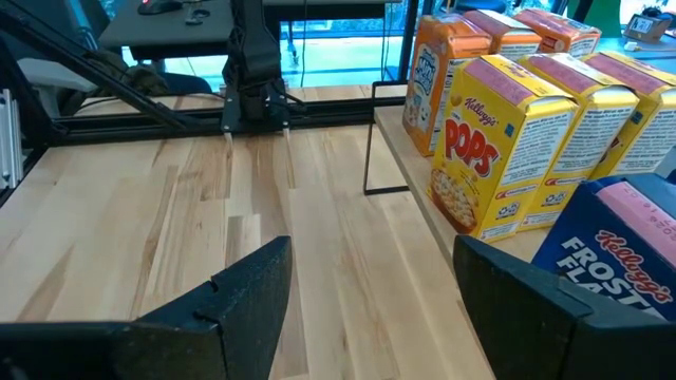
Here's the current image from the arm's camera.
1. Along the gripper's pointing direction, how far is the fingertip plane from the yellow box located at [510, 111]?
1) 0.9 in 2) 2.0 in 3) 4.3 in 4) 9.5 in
3)
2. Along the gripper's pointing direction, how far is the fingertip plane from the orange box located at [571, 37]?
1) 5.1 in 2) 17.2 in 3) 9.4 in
3)
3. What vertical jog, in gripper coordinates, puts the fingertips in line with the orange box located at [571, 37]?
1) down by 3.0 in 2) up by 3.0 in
2)
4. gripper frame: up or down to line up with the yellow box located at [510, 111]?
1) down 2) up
2)
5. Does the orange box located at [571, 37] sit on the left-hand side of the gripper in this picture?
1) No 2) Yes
1)
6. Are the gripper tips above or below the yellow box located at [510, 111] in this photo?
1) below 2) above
1)
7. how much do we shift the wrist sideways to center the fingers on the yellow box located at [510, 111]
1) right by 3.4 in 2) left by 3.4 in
1)
